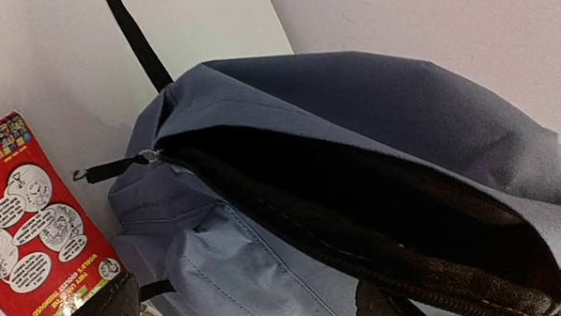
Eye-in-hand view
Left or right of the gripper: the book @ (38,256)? Left
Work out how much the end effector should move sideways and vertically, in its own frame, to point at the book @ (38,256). 0.196 m left and 0.119 m down
